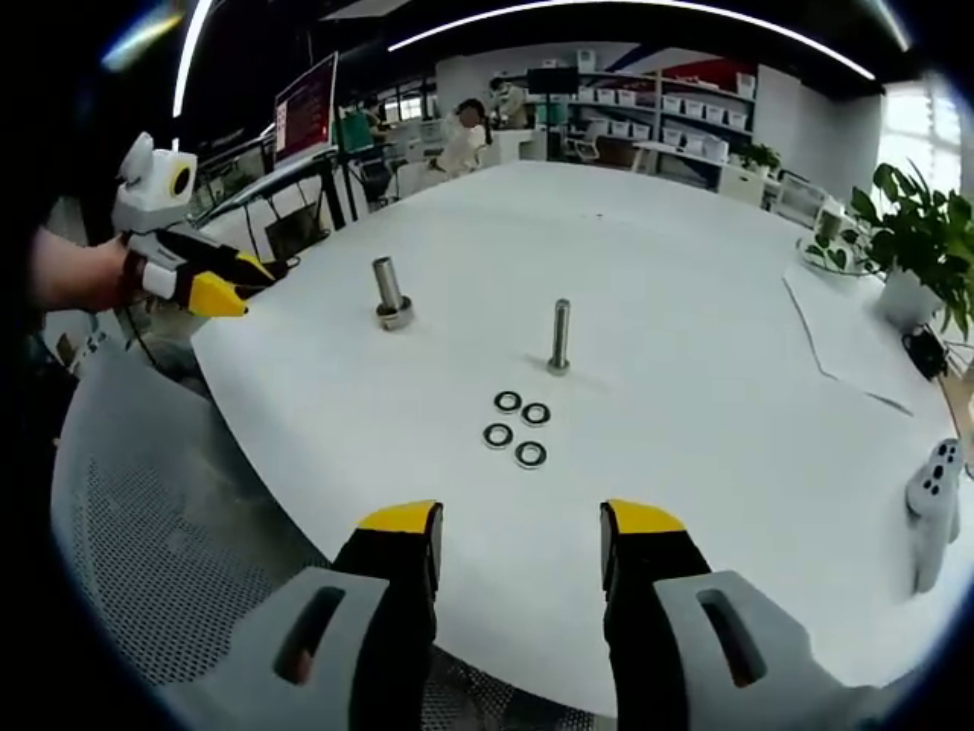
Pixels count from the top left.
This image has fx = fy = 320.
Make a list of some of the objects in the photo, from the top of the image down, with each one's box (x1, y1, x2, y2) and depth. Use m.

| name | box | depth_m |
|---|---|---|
| white storage bin | [610, 120, 630, 137] | 3.555 |
| white storage bin | [703, 137, 729, 163] | 1.934 |
| metal bolt | [546, 298, 571, 376] | 0.238 |

